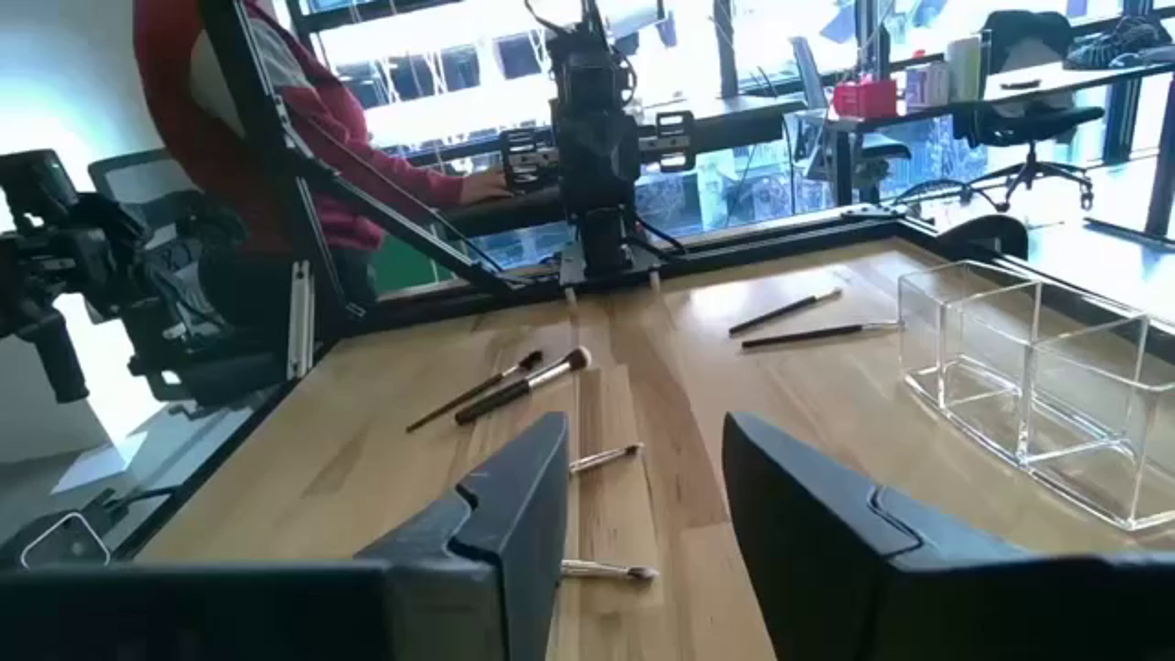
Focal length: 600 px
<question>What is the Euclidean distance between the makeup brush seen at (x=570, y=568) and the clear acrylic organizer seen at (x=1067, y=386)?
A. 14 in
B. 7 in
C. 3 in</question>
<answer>A. 14 in</answer>
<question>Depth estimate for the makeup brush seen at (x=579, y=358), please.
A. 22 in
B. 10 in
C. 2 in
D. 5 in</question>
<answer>A. 22 in</answer>
